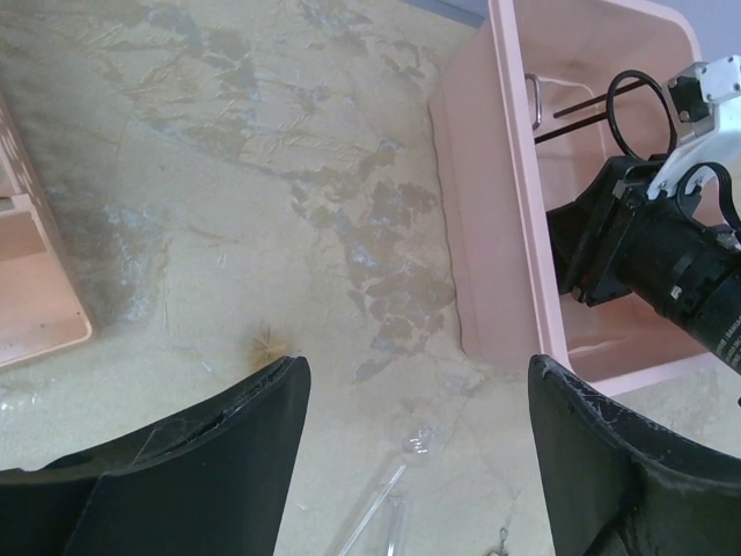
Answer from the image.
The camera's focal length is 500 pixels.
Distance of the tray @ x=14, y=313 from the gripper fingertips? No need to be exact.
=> The fingertips are 0.28 meters from the tray @ x=14, y=313.
